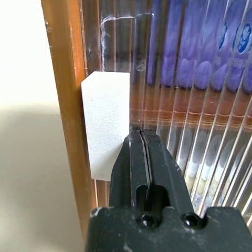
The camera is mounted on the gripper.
sensor-to-white block handle at (105, 123) distance - 10 cm
est. distance the white block handle at (105, 123) to pixel (130, 69) - 3 cm
pixel (46, 16) distance from lens - 8 cm
depth at pixel (81, 8) - 9 cm
d(pixel (66, 65), pixel (82, 67)) - 1 cm
distance from camera to pixel (242, 163) - 12 cm
